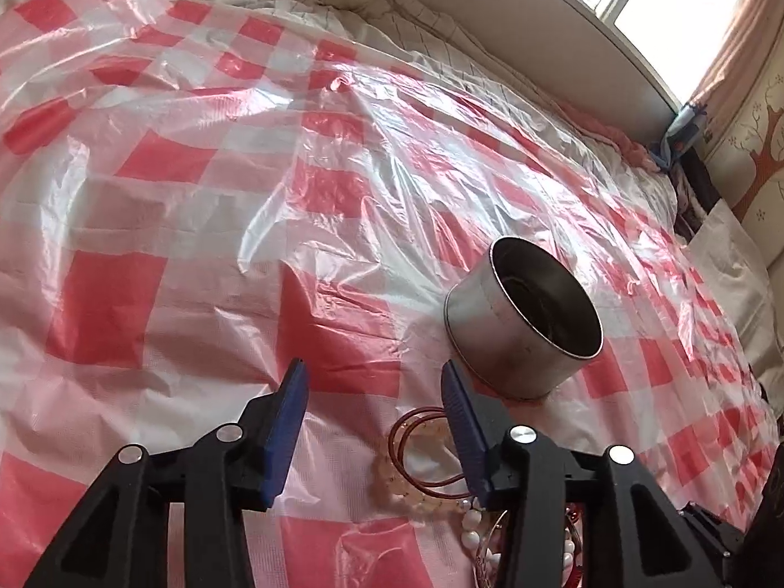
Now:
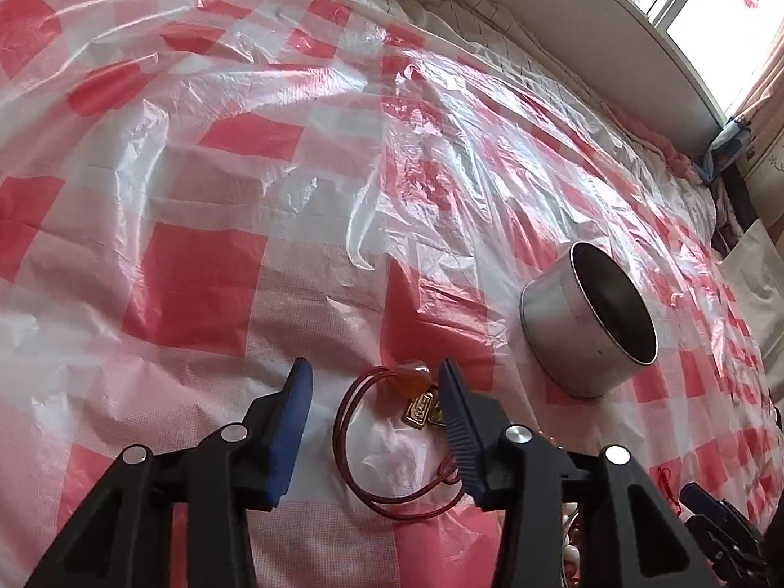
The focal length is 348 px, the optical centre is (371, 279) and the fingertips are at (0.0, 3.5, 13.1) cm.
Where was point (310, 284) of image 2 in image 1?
[200, 296]
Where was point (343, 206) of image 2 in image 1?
[241, 220]
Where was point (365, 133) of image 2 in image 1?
[277, 148]
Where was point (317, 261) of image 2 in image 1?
[209, 274]
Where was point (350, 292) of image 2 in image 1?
[240, 301]
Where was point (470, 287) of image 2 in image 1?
[375, 291]
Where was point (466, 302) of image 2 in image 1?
[369, 306]
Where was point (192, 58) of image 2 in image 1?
[116, 91]
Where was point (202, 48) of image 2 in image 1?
[129, 79]
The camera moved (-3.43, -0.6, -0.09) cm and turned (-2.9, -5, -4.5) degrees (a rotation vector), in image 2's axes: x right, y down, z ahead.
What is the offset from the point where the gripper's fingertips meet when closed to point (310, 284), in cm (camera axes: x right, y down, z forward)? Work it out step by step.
Same point in image 1: (200, 296)
Lens distortion: too large to triangulate
Depth ≈ 13.6 cm
Right of the camera = (x − centre x) × depth / focal length = (310 − 371) × 13.6 / 348 = -2.4 cm
Down from the camera = (y − centre y) × depth / focal length = (284 − 279) × 13.6 / 348 = 0.2 cm
From the fingertips = (right, down, depth) − fingertips = (-2.4, 0.2, 13.6) − (0.0, 3.5, 13.1) = (-2.4, -3.3, 0.5) cm
Between the fingers? no
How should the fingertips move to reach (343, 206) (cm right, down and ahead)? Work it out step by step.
Same point in image 1: (241, 220)
Lens distortion: too large to triangulate
Depth ≈ 17.0 cm
Right of the camera = (x − centre x) × depth / focal length = (343 − 371) × 17.0 / 348 = -1.4 cm
Down from the camera = (y − centre y) × depth / focal length = (206 − 279) × 17.0 / 348 = -3.6 cm
From the fingertips = (right, down, depth) − fingertips = (-1.4, -3.6, 17.0) − (0.0, 3.5, 13.1) = (-1.4, -7.1, 3.9) cm
Between the fingers? no
